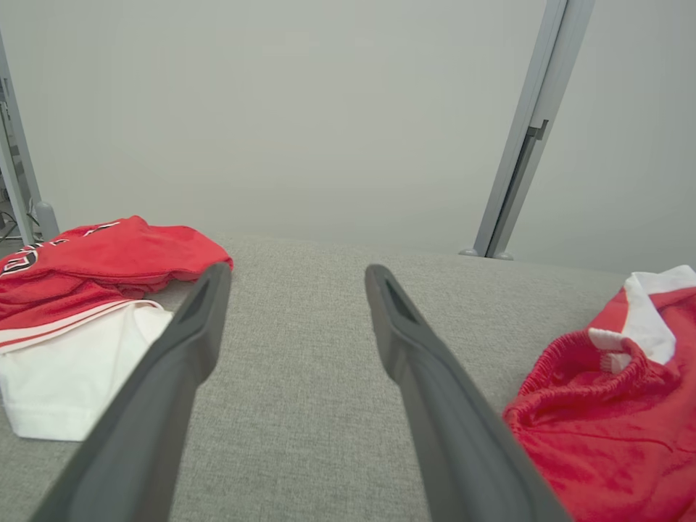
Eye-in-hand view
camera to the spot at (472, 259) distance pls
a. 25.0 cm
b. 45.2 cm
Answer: b. 45.2 cm
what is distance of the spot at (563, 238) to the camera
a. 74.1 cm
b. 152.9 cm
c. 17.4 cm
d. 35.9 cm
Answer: a. 74.1 cm
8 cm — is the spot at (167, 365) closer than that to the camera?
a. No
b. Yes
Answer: b. Yes
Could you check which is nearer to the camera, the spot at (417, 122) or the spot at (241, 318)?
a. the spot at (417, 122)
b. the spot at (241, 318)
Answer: b. the spot at (241, 318)
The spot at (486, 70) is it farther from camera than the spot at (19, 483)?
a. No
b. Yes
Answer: b. Yes
